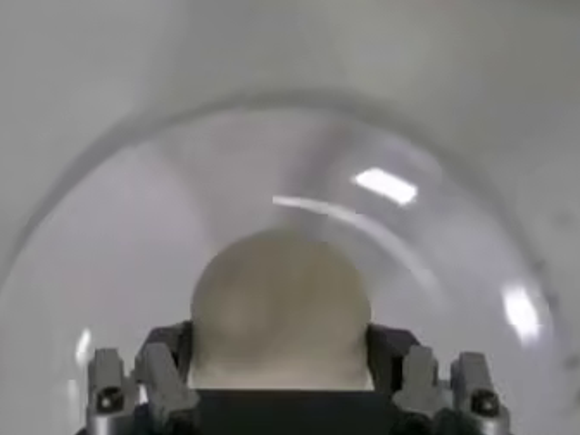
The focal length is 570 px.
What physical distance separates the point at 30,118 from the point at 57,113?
0.051 feet

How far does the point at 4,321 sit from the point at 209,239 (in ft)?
0.38

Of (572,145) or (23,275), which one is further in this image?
(572,145)

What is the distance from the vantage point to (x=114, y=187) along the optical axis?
300 mm

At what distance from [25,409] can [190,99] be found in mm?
191

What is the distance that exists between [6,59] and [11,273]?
125 millimetres

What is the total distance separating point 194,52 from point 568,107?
0.23 meters

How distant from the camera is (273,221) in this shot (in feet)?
1.06

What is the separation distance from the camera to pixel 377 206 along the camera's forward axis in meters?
0.33

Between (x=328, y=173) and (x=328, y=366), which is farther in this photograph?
(x=328, y=173)

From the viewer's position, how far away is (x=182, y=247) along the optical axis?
31.6 cm

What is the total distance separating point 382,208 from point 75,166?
6.96 inches

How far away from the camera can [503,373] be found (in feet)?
1.11

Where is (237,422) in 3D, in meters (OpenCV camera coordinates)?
(-0.014, 0.052, 0.147)

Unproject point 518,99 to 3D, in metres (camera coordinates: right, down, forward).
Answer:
(0.140, -0.073, 0.361)

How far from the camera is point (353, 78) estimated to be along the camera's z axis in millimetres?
346

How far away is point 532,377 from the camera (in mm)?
338

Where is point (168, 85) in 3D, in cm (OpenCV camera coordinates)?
(-7.2, -7.7, 32.9)

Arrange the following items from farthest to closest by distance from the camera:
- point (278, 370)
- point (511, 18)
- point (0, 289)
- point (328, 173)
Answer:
point (511, 18), point (328, 173), point (0, 289), point (278, 370)

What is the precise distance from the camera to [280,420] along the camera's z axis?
14.9 cm

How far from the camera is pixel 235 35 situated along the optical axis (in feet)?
1.11

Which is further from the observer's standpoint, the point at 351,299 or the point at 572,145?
the point at 572,145

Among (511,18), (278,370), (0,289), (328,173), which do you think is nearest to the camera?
(278,370)
